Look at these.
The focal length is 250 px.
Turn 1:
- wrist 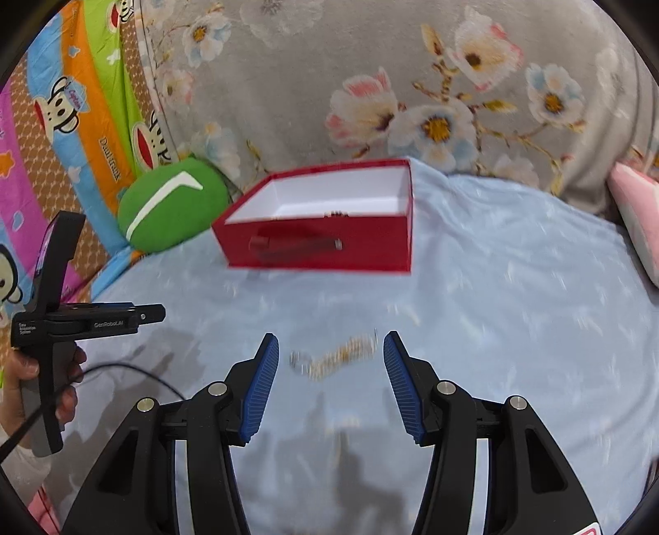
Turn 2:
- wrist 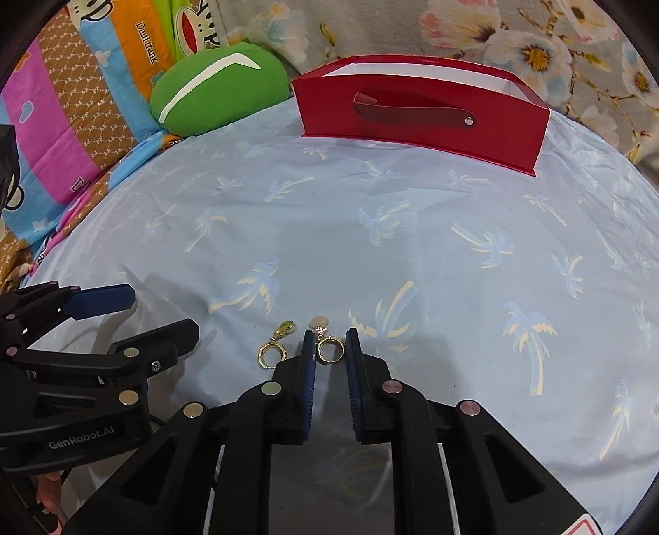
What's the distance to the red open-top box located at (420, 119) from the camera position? 236 millimetres.
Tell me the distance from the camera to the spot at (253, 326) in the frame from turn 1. 312 millimetres.
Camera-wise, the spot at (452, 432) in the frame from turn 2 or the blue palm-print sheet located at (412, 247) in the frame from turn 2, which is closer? The spot at (452, 432) in the frame from turn 2.
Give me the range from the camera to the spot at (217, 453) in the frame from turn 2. 62 millimetres.
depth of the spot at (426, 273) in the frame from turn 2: 150 millimetres.
